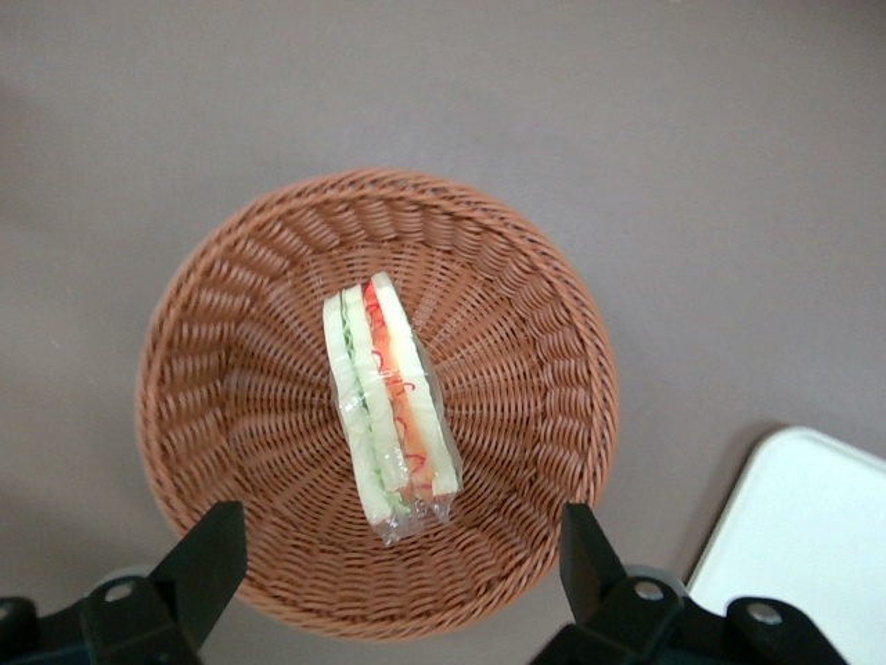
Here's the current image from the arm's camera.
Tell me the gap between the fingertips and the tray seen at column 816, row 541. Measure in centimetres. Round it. Around 39 centimetres, I'd say.
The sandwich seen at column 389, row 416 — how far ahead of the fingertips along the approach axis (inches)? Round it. About 4 inches.
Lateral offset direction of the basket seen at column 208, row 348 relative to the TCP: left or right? Left, no doubt.
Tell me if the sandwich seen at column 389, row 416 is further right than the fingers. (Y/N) N
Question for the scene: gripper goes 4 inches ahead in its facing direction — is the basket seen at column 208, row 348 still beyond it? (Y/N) Y
